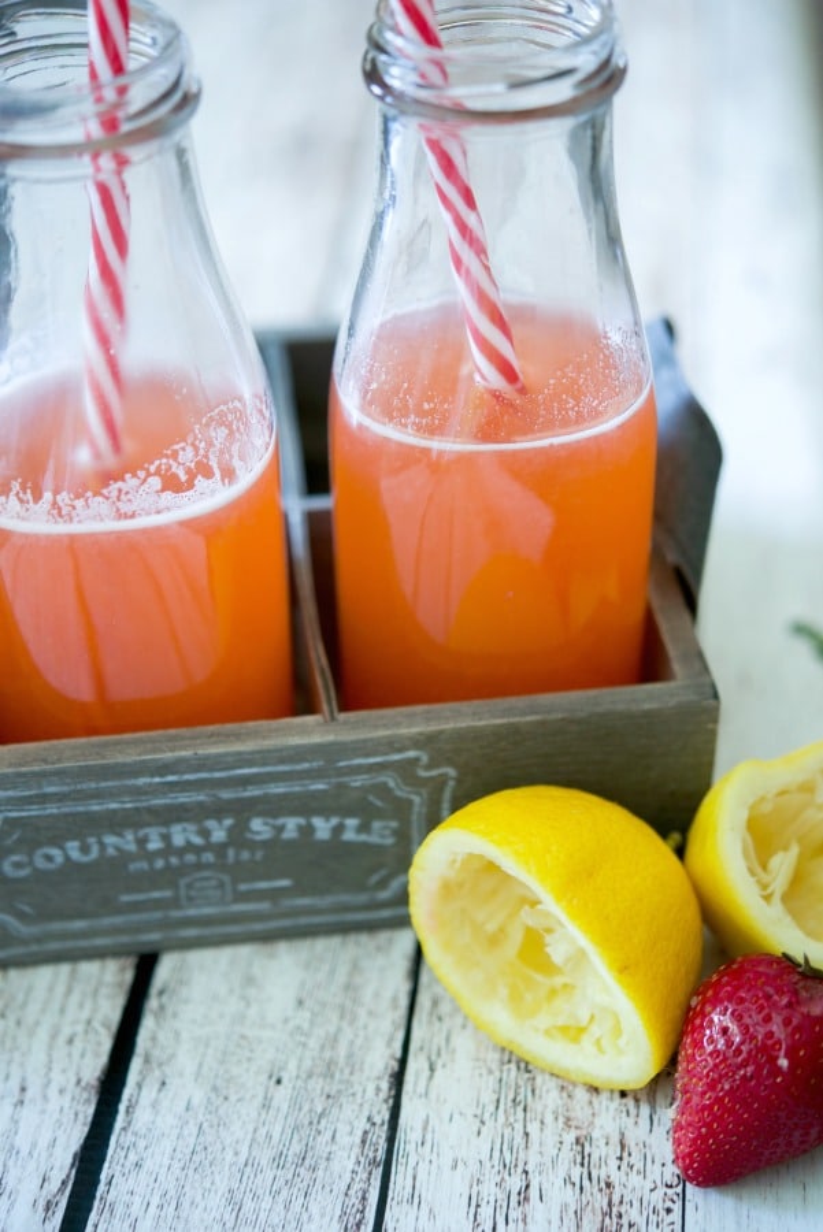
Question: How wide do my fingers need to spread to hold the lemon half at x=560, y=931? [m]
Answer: Looks like 0.058 meters.

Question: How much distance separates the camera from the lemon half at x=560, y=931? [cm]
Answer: Close to 42.7 centimeters.

